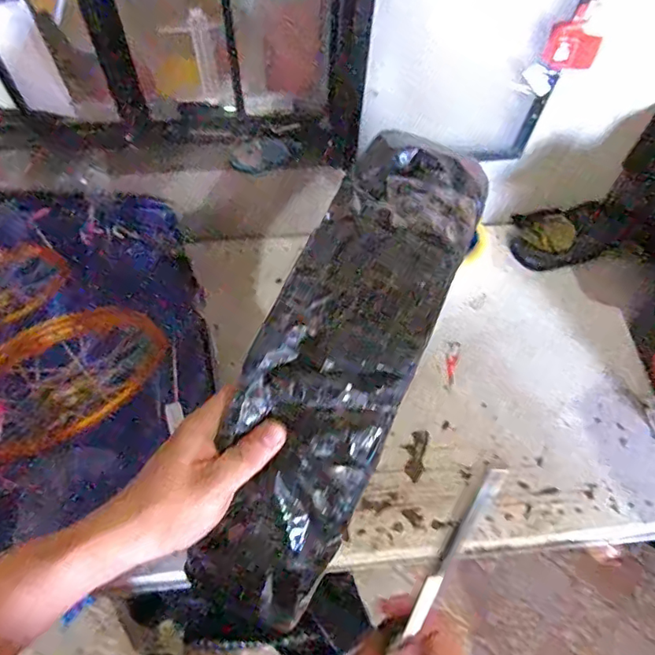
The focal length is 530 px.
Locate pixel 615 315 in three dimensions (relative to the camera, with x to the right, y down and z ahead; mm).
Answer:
(454, -19, 829)

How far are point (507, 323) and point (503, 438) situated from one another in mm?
190

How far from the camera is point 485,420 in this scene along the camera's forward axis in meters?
0.774

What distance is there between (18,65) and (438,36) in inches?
21.92

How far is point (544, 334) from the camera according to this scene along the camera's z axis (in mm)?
833

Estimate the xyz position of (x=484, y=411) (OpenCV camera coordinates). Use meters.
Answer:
(0.234, 0.125, 0.782)

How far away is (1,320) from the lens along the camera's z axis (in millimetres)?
680

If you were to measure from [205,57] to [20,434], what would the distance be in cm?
54.2

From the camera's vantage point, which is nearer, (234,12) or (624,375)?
(234,12)

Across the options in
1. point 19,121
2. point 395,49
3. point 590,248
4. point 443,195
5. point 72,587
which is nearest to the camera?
point 72,587

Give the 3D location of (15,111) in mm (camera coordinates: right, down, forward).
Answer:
(-448, -310, 760)

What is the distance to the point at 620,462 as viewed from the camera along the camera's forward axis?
74.7 centimetres

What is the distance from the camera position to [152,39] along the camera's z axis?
0.695 metres

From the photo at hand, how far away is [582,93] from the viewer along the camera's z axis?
2.535 feet

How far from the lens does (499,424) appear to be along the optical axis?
770 millimetres

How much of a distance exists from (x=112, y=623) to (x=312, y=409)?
3.892 feet

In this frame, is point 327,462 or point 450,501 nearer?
point 327,462

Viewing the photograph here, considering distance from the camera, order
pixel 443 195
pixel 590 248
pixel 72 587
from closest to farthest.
pixel 72 587 < pixel 443 195 < pixel 590 248

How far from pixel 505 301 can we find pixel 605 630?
37.57 inches

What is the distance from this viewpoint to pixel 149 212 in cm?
79.7

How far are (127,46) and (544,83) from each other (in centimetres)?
53.9

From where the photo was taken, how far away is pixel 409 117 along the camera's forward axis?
28.62 inches

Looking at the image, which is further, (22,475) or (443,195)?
(22,475)
